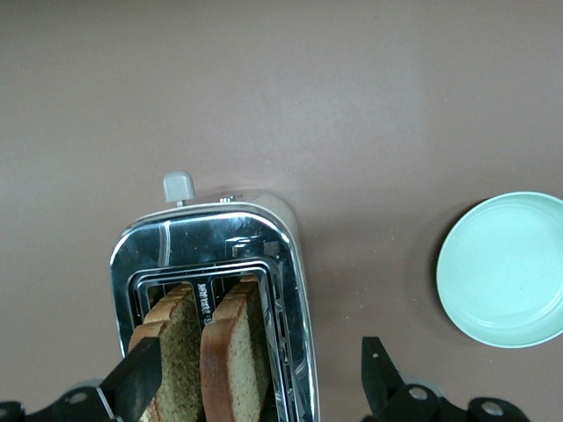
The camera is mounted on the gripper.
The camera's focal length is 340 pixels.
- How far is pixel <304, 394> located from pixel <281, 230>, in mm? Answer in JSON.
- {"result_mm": 137}
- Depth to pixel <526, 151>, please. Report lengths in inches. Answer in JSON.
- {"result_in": 16.6}
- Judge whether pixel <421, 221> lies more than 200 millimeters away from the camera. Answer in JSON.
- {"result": true}
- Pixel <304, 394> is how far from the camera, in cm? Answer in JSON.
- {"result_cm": 27.7}
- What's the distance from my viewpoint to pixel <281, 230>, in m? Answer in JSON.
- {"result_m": 0.260}
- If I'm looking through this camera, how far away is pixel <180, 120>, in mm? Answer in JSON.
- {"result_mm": 428}
